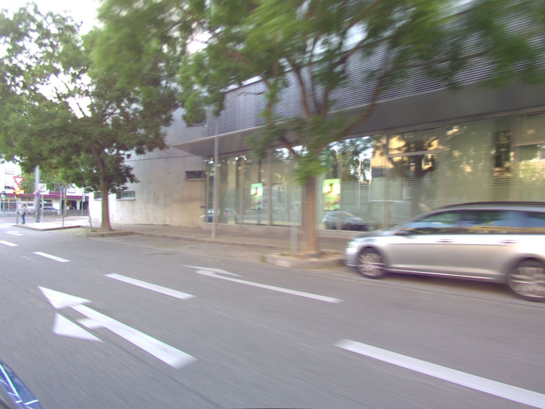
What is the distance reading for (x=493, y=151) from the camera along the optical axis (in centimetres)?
995

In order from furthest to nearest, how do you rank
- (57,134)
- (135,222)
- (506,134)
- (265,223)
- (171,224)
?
1. (135,222)
2. (171,224)
3. (265,223)
4. (57,134)
5. (506,134)

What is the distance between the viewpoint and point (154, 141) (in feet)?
54.6

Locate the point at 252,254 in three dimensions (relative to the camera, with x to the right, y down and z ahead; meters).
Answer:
(-0.62, 1.50, 10.50)

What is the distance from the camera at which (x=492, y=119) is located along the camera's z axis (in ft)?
32.6

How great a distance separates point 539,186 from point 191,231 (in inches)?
559

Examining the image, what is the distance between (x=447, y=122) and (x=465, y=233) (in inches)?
234

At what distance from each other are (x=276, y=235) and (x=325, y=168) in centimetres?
777

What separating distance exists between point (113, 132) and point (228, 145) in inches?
192

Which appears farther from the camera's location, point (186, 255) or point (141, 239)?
point (141, 239)

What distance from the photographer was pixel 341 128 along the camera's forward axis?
8504mm

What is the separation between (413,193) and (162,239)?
11.0 meters

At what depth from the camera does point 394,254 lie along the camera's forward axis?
6.52m

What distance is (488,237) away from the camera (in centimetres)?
551

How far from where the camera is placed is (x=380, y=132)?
11.9 metres

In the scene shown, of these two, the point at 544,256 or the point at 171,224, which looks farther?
the point at 171,224

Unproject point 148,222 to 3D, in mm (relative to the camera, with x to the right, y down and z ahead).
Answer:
(-7936, 1127, 21737)

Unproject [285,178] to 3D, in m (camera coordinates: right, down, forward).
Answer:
(0.63, -1.25, 16.72)

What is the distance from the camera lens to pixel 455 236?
584cm

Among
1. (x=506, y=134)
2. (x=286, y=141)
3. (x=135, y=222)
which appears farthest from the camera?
(x=135, y=222)

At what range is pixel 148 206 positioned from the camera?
71.2 feet

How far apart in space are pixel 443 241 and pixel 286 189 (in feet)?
35.8
